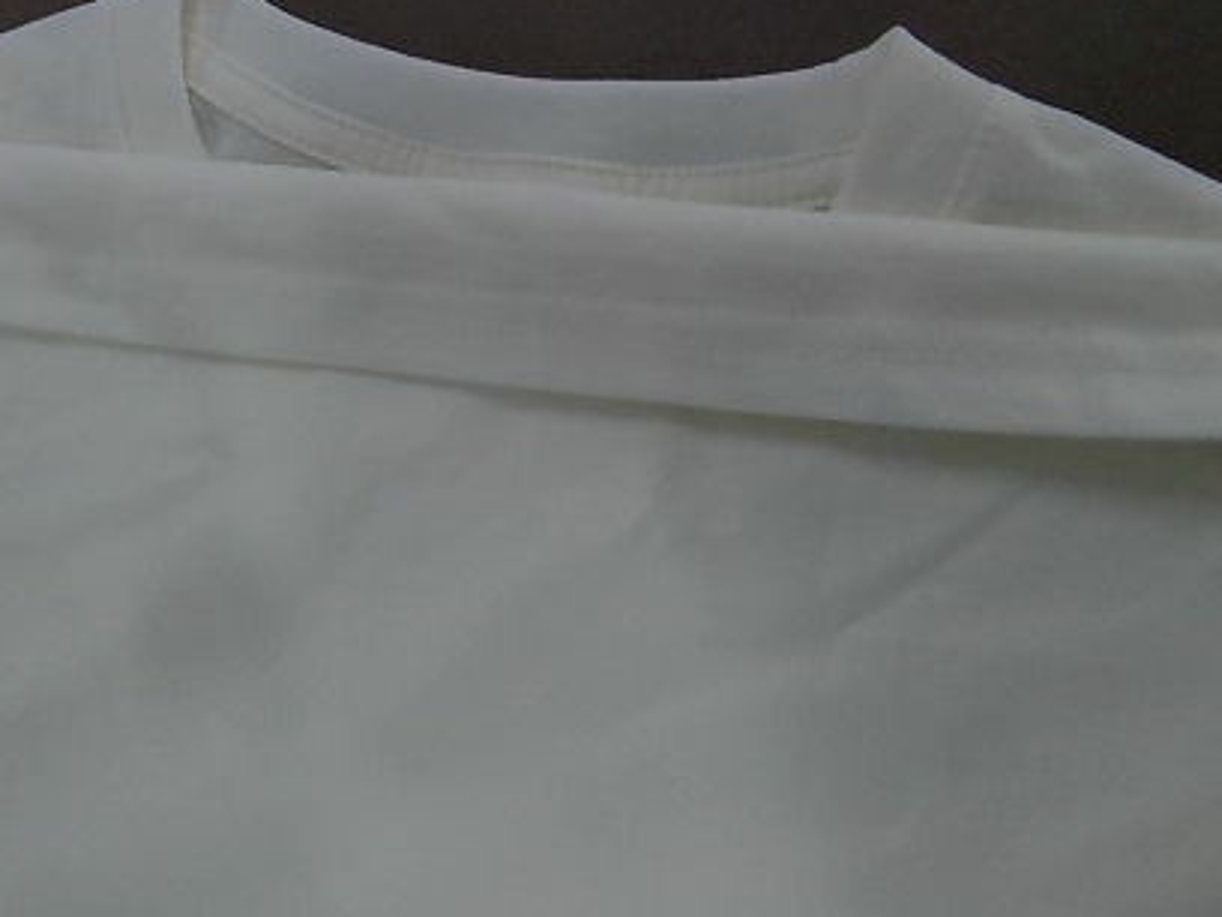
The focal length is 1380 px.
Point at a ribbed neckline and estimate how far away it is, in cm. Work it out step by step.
Position in the image: (519, 100)
Opposite edges: (122, 48), (974, 134)
Apparent size = sqrt((974 - 122)^2 + (134 - 48)^2) = 856 px
Actual size ≈ 19.2 cm
Distance from the camera = focal length * actual size / apparent size = 1380 * 19.2 / 856 = 31.0 cm
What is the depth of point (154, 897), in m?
0.31
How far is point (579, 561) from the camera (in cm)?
29.1
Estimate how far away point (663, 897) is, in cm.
27.9
